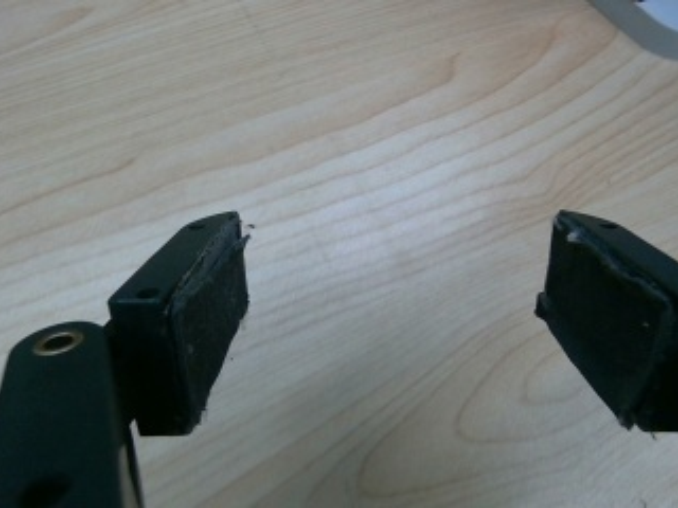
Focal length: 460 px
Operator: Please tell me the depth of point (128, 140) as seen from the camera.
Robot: Around 6.9 inches.
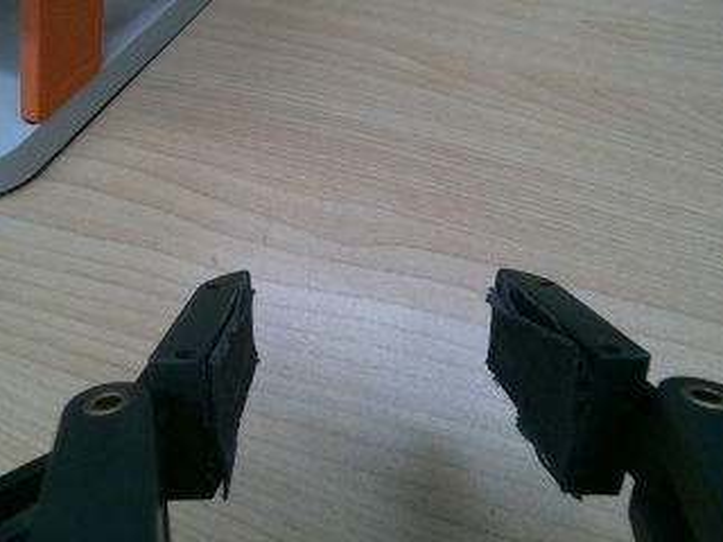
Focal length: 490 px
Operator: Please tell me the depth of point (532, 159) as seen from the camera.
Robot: Around 7.3 inches.
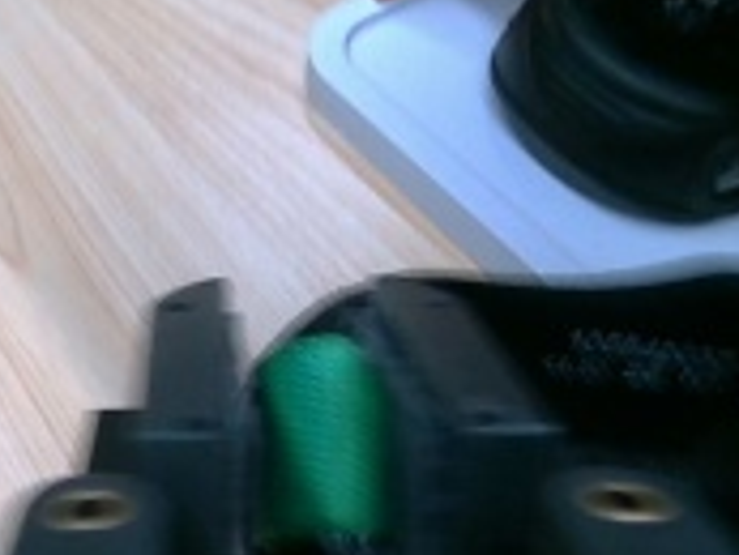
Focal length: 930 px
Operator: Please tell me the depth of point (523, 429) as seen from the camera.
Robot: Around 3.0 inches.
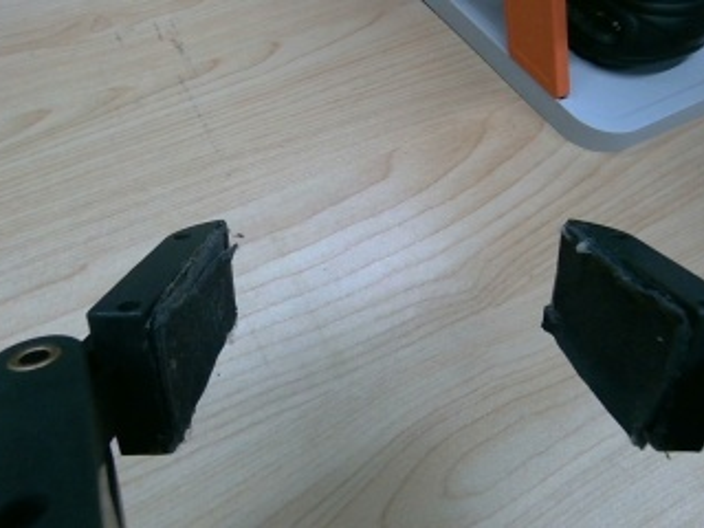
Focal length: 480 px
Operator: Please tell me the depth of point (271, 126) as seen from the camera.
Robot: Around 8.8 inches.
